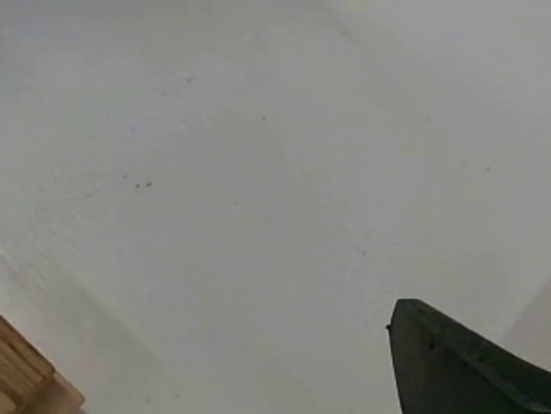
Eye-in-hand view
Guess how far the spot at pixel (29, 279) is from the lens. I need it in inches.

11.5 inches

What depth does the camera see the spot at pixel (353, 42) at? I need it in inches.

15.1 inches

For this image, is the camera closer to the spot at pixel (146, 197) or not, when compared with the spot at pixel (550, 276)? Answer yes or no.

yes

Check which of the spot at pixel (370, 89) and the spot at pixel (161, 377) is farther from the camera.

the spot at pixel (370, 89)

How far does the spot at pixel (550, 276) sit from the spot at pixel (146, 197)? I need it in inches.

8.2 inches

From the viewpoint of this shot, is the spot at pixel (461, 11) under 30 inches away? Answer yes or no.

yes

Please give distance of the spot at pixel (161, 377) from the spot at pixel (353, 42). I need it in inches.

8.0 inches

